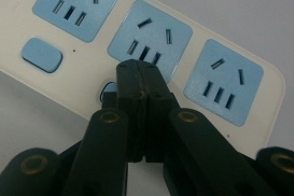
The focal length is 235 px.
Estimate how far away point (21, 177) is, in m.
0.052
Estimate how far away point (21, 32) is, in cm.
11.2
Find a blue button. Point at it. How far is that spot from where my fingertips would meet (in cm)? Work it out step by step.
Where the fingertips would meet: pixel (132, 84), depth ~ 11.2 cm
Blue button: pixel (42, 54), depth ~ 10.9 cm
Forward = object depth - fingertip depth = 10.9 - 11.2 = -0.3 cm
Right of the fingertips ~ -4.2 cm
Down from the fingertips ~ -1.4 cm
Straight-line distance = sqrt(forward**2 + right**2 + down**2) = sqrt((-0.3)**2 + (-4.2)**2 + (-1.4)**2) = 4.4 cm
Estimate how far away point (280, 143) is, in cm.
14.1
